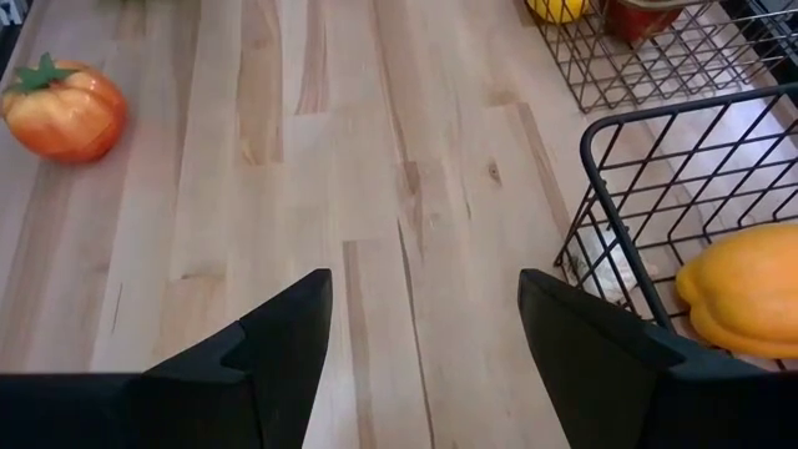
- please estimate depth for the plump yellow toy pepper @ column 738, row 281
Use centimeters.
- 22.6 centimetres.
- How far above or below the gripper's pointing line does the tomato @ column 65, row 105 sit in the in-hand camera in centimeters?
- 3.1 centimetres up.
- In gripper-forward terms, how far away is the tomato @ column 65, row 105 from the tips in centimeters?
- 22.0 centimetres.
- How far does the plump yellow toy pepper @ column 738, row 281 sit to either side of the jaws in centimeters?
- 18.1 centimetres to the right.
